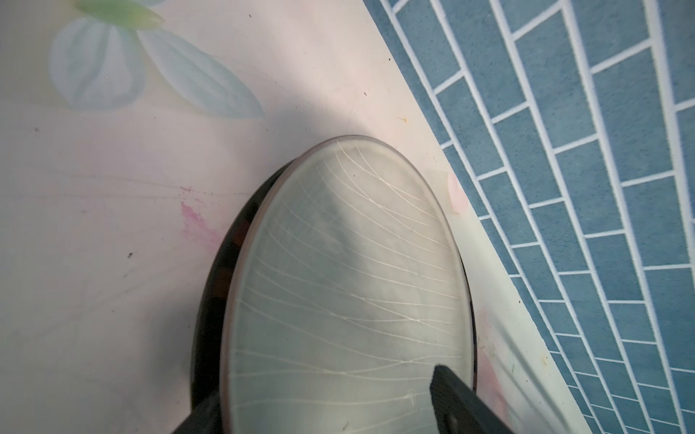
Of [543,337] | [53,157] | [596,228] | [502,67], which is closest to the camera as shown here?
[53,157]

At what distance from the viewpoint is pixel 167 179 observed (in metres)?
0.11

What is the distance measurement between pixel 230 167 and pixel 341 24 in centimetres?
18.2

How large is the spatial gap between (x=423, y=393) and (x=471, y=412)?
12.7 centimetres

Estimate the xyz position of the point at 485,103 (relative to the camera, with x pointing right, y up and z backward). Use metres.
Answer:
(0.171, 0.144, -0.280)

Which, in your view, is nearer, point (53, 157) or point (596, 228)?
point (53, 157)

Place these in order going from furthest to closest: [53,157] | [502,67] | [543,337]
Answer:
1. [543,337]
2. [502,67]
3. [53,157]

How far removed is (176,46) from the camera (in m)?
0.13

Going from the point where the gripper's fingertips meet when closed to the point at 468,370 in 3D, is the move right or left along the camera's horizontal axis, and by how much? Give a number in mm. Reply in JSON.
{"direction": "right", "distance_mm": 112}

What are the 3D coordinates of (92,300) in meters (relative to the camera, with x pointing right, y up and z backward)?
(-0.092, -0.022, -0.091)

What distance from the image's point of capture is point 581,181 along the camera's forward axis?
0.28 m

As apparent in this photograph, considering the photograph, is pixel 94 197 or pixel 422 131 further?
pixel 422 131

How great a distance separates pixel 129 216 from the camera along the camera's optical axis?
4.05 inches

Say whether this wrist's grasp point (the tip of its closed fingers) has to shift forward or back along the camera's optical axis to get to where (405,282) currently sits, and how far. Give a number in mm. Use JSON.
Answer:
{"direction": "forward", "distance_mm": 96}

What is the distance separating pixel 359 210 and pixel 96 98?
0.14 meters

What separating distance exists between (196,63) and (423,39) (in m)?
0.25

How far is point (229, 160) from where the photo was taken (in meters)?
0.13

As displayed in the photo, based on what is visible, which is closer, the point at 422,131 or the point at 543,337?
the point at 422,131

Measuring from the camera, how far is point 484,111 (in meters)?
0.29

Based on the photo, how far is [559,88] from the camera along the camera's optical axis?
0.24m

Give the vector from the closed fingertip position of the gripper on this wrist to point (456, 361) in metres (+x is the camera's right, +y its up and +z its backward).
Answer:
(0.101, -0.046, -0.110)

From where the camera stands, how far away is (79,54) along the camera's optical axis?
0.10 meters

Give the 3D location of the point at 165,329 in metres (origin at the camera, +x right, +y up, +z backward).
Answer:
(-0.073, -0.036, -0.103)

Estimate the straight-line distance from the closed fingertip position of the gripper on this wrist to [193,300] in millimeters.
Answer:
72

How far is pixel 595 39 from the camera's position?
213 mm

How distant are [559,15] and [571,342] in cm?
49.3

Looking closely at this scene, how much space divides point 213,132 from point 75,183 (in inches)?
2.38
